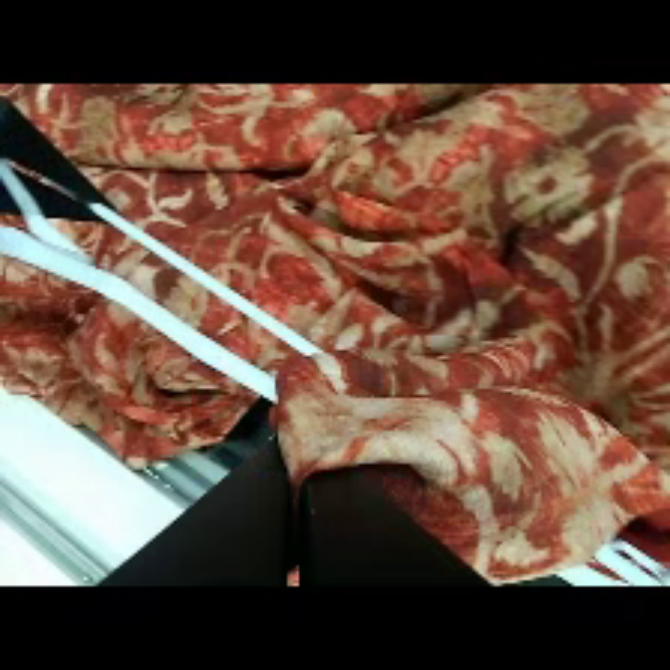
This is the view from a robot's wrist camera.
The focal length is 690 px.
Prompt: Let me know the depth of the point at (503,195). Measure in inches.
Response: ~16.1 in

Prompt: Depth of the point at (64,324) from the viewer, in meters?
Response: ~0.625 m

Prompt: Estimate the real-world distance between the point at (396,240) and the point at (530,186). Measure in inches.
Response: ~3.3 in

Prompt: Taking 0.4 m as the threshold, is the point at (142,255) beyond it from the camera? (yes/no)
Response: yes

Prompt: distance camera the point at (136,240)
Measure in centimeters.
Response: ~54.2 cm

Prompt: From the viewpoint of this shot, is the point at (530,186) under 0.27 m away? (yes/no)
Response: no

